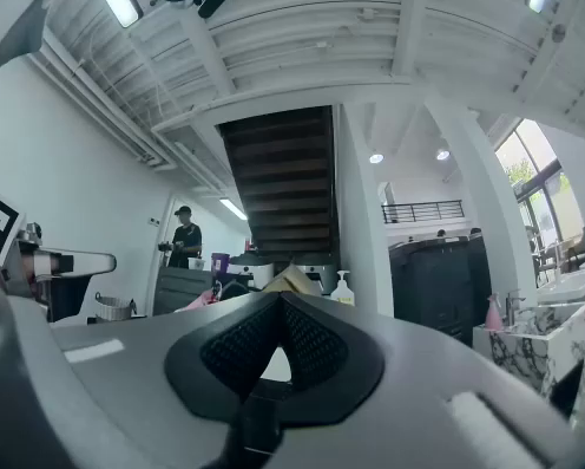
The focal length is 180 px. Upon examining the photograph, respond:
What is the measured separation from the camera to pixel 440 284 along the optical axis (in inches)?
36.85

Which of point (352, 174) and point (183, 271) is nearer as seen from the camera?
point (183, 271)

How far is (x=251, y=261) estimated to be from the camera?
70.89 inches

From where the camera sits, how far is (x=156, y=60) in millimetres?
889

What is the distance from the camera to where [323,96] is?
126.2 cm

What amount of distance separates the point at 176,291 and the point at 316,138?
191.4 centimetres

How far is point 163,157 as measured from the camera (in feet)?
5.989

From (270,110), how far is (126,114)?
71.12 inches

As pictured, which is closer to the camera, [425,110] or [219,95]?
[219,95]

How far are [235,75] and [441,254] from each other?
2195mm

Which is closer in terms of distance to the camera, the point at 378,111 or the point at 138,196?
the point at 138,196

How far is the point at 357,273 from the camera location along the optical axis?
1495 millimetres

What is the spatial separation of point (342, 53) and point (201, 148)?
1.963m

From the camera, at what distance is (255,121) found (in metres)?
1.696

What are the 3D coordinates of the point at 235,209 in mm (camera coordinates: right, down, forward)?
(-1164, -490, 3478)

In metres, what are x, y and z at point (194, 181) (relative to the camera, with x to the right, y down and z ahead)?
(-1.723, -0.893, 2.748)

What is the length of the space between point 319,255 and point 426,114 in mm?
4905

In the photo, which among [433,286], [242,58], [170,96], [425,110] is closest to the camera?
[433,286]

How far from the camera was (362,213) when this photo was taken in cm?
120.8

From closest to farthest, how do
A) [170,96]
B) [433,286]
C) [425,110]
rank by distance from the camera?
[433,286]
[170,96]
[425,110]

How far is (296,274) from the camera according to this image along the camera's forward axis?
3.422 ft

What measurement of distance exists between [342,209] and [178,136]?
231.9cm

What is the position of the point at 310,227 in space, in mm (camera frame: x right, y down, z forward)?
(277, -105, 2691)
